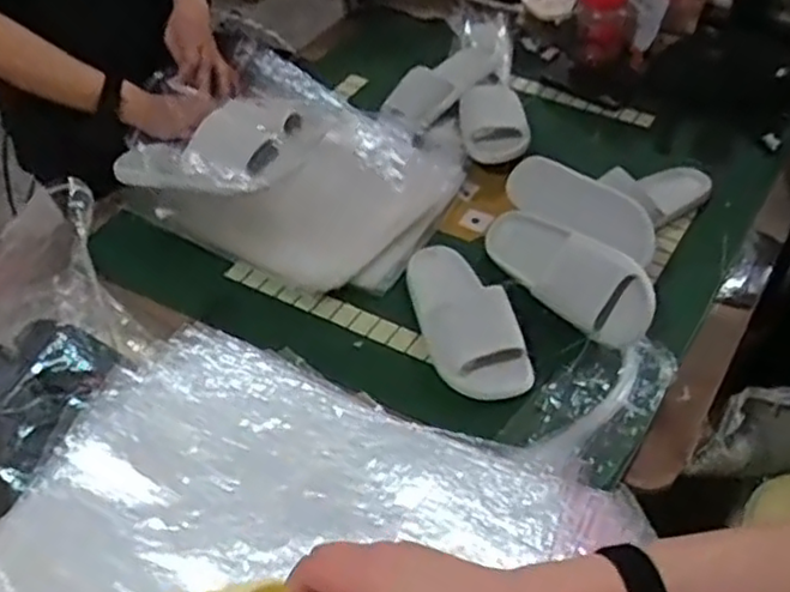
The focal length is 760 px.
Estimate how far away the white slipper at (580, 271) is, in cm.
107.5
